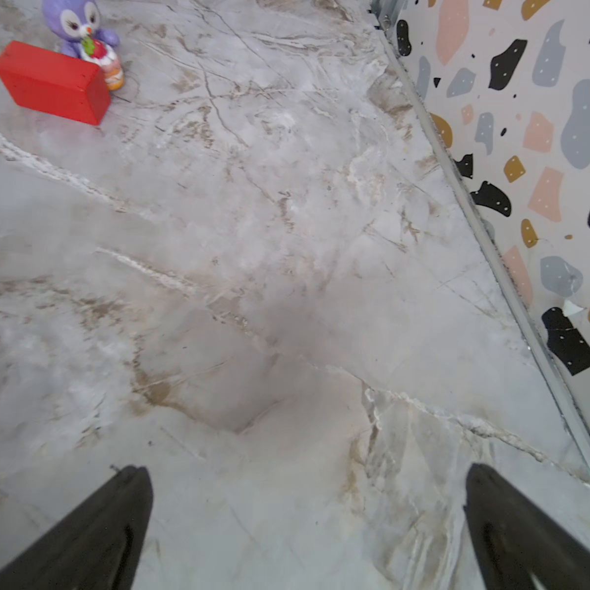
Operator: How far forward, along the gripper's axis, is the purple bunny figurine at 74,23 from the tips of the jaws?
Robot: Around 0.224 metres
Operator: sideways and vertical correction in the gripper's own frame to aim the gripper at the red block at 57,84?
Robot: 0.173 metres to the left, 0.106 metres up
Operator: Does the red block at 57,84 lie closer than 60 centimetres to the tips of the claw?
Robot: Yes
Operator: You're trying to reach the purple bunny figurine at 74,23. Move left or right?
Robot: Left
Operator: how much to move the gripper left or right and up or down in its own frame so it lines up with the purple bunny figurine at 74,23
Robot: 0.168 metres to the left, 0.143 metres up
